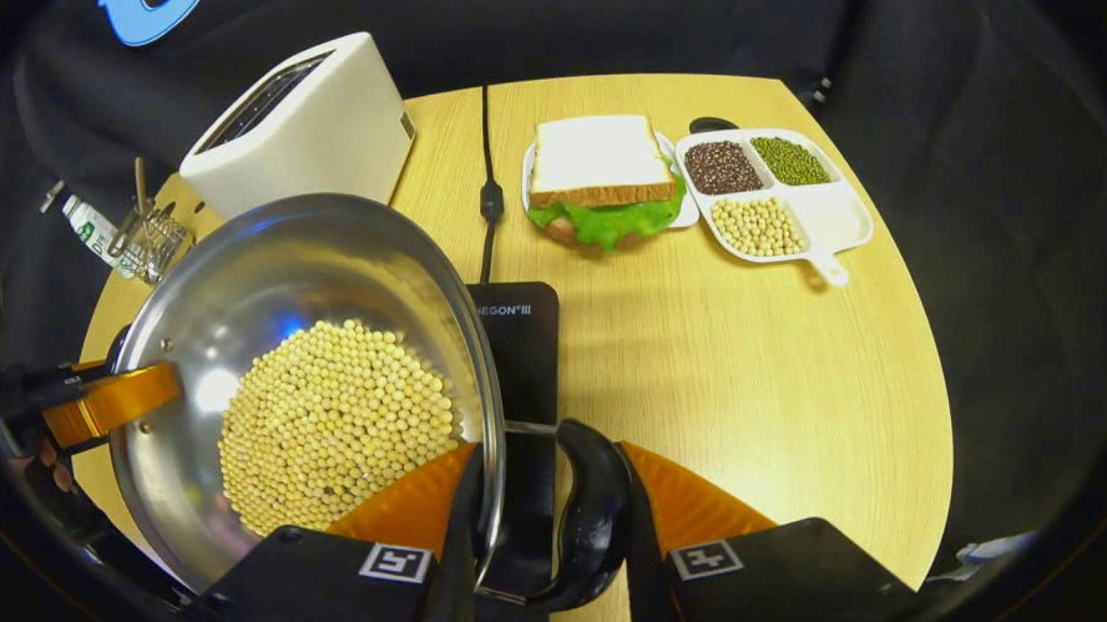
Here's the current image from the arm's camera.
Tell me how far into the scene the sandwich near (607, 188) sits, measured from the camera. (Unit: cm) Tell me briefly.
The z-distance from the camera to the sandwich near (607, 188) is 26.8 centimeters.
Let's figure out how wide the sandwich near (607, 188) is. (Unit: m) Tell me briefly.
Edge to edge, the sandwich near (607, 188) spans 0.110 meters.
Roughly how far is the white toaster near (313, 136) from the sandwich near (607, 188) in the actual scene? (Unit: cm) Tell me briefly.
The distance of the white toaster near (313, 136) from the sandwich near (607, 188) is about 21.9 centimeters.
